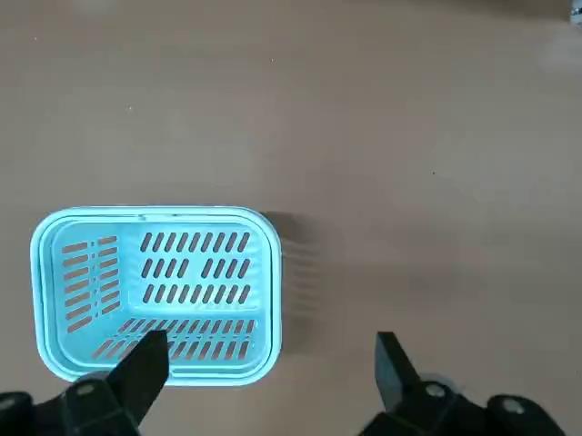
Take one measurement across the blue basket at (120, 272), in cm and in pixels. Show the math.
True size: about 32.1 cm
Edge pixels: (34, 296), (279, 296)
Size in the image = 279 - 34 = 245 px
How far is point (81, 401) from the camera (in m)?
0.09
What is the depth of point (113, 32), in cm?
59.8
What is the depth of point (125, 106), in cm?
60.9
